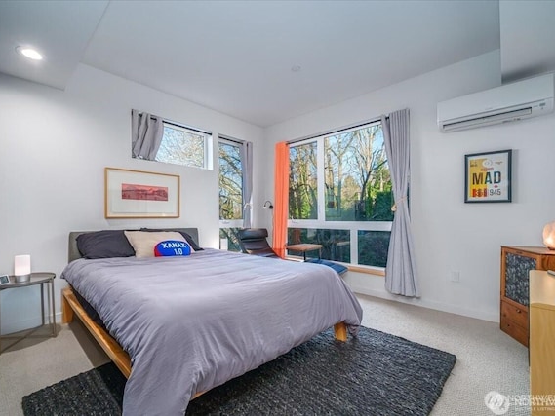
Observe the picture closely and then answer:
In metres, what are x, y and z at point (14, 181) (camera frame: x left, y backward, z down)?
(2.46, -2.43, -0.25)

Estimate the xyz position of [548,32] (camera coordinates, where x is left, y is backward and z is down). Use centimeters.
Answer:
(-199, -209, -129)

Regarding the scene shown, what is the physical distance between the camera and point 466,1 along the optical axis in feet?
7.03

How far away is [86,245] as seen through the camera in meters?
2.60

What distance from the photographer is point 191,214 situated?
12.5ft

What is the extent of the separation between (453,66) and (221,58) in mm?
2522

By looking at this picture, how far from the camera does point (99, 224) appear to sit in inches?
117

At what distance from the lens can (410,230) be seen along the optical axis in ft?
10.9

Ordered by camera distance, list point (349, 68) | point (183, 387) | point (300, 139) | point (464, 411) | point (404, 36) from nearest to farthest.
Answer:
1. point (183, 387)
2. point (464, 411)
3. point (404, 36)
4. point (349, 68)
5. point (300, 139)

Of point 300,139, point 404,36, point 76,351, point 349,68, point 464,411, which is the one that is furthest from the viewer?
point 300,139

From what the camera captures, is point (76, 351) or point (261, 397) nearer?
point (261, 397)

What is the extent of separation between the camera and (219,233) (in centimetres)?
430

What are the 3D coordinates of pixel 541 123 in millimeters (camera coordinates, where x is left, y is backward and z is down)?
(-2452, -2633, -789)

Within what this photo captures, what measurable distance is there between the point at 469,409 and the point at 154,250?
276 cm

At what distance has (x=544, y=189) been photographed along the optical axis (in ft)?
8.60

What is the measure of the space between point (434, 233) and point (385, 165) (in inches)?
41.1

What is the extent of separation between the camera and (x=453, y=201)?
10.2ft

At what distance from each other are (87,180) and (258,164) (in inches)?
111

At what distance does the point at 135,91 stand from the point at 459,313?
14.9ft

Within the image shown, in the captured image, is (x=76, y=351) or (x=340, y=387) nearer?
(x=340, y=387)

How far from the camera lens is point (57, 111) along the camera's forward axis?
2686 mm

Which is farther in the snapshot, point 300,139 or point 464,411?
point 300,139

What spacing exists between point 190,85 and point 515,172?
12.1 ft
